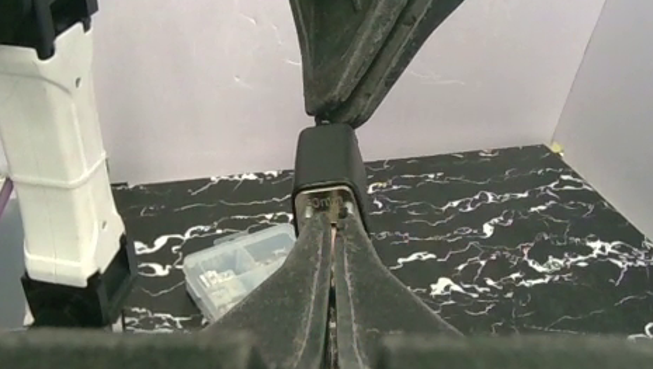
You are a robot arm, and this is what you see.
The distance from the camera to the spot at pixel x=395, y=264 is 29.3in.
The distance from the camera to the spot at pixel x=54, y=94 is 14.8in.
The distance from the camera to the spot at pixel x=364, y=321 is 3.3in.
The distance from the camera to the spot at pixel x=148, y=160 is 32.9in.
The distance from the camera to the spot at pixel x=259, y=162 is 34.1in.
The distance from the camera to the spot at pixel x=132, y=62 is 29.3in.
